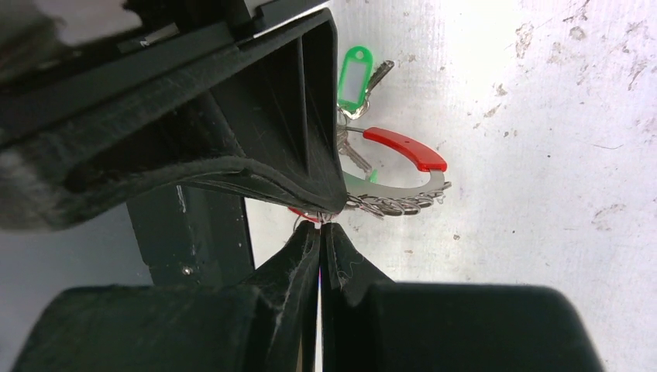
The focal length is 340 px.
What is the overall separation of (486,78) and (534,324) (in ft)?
0.81

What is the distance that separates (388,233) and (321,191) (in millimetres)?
187

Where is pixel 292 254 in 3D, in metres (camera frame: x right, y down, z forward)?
(-0.010, 0.020, 0.098)

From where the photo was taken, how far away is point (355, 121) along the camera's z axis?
273mm

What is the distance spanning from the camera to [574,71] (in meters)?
0.23

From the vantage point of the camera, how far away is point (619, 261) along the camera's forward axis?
0.27 m

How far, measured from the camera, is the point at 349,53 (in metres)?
0.26

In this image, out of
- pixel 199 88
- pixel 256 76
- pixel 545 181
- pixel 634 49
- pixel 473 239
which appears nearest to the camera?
pixel 199 88

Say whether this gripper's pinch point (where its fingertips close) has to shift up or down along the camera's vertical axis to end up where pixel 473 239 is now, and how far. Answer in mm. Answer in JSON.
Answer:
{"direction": "down", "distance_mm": 28}

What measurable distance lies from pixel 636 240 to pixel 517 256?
0.09 meters

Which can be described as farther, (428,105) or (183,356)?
(428,105)

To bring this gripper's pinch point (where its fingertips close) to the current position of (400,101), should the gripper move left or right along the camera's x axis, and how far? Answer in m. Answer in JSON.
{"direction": "right", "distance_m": 0.061}

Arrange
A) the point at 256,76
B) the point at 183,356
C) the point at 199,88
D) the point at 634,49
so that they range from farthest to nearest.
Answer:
the point at 634,49 → the point at 256,76 → the point at 199,88 → the point at 183,356

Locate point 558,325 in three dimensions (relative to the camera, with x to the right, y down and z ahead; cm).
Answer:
(2.3, 1.4, 3.2)

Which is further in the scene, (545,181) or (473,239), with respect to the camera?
(473,239)

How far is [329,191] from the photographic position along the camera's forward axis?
13.6cm

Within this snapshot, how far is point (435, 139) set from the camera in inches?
10.43

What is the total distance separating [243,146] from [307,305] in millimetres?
49

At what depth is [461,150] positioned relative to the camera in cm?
26.4

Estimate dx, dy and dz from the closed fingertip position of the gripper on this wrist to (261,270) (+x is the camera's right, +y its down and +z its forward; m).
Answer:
(-0.014, 0.004, -0.061)

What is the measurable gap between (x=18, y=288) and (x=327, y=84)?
556mm

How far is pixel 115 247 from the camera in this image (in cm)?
38.3

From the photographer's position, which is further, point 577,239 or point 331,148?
point 577,239

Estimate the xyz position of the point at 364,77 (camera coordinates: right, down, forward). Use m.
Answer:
(0.030, -0.083, 0.259)

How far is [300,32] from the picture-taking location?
94 mm

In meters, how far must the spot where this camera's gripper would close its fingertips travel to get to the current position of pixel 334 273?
0.07

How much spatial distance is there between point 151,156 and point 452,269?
11.41 inches
